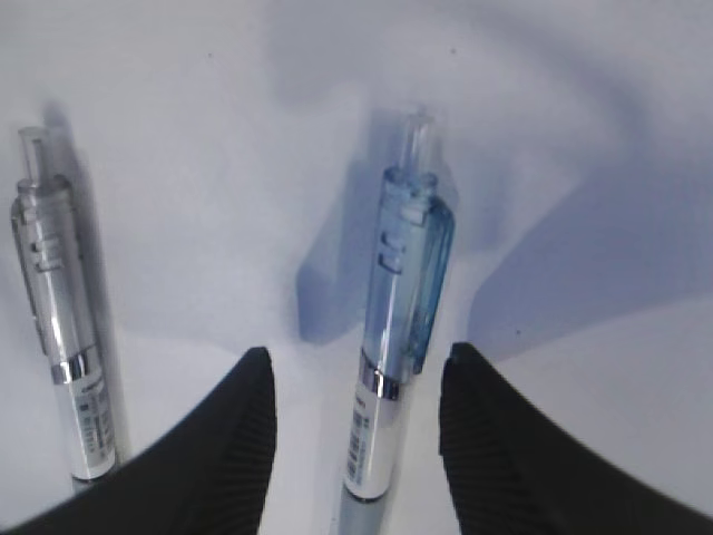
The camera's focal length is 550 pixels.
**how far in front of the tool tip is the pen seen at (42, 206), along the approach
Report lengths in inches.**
Approximately 0.5 inches.

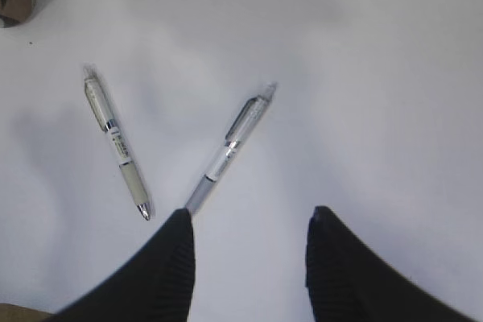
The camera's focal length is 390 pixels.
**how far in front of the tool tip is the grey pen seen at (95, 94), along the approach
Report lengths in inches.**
Approximately 9.5 inches.

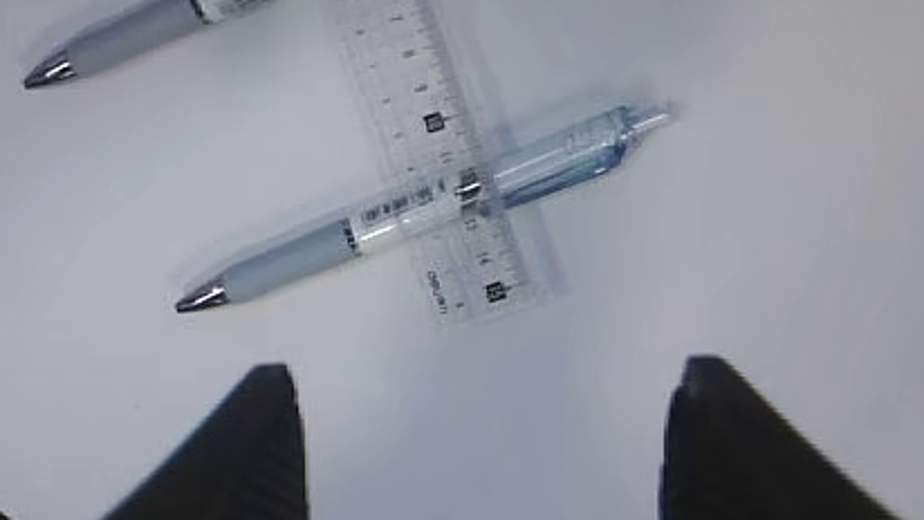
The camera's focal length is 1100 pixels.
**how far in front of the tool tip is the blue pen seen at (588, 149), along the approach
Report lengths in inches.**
Approximately 6.9 inches.

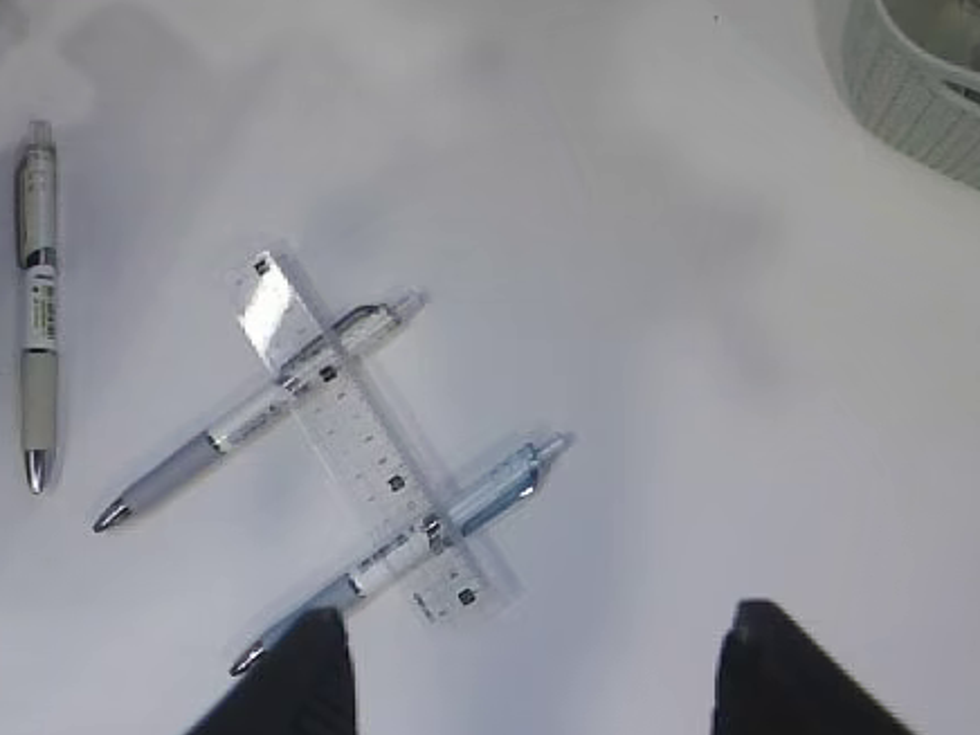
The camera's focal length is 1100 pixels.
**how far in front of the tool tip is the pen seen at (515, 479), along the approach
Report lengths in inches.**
Approximately 10.5 inches.

